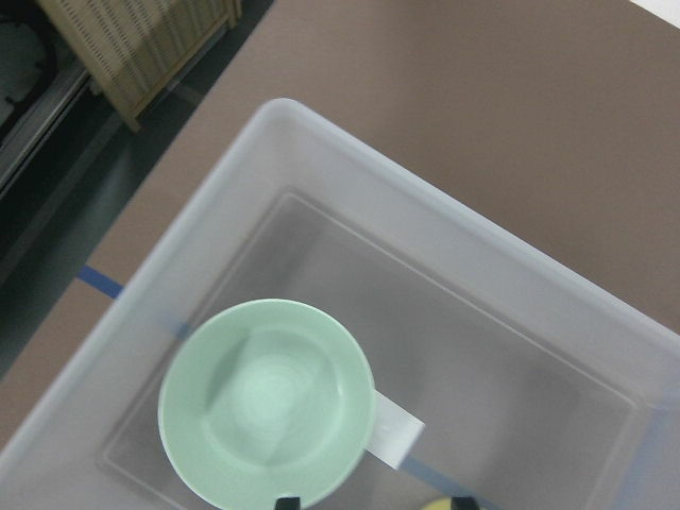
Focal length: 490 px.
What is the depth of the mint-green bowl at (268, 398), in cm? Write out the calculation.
True span ≈ 12.5 cm
Opposite edges: (158, 404), (373, 404)
Span in pixels = 373 - 158 = 215 px
Depth = focal length * true span / span in pixels = 490 * 12.5 / 215 = 28.5 cm
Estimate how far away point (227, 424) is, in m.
0.301
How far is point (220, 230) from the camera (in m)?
0.276
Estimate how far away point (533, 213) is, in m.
0.331
